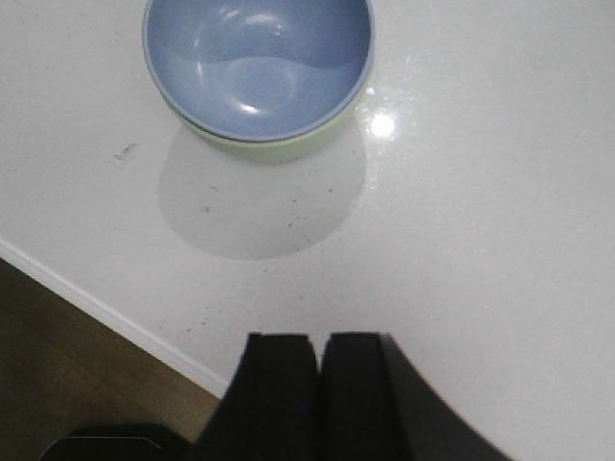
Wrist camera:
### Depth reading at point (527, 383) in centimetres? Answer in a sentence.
The camera is 32.0 centimetres from point (527, 383).

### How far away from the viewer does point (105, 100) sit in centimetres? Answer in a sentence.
It's roughly 40.9 centimetres from the lens.

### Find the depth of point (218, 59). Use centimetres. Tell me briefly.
Depth: 38.3 centimetres.

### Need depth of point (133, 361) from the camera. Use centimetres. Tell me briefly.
Looks like 108.0 centimetres.

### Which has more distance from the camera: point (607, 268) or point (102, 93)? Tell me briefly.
Looks like point (102, 93).

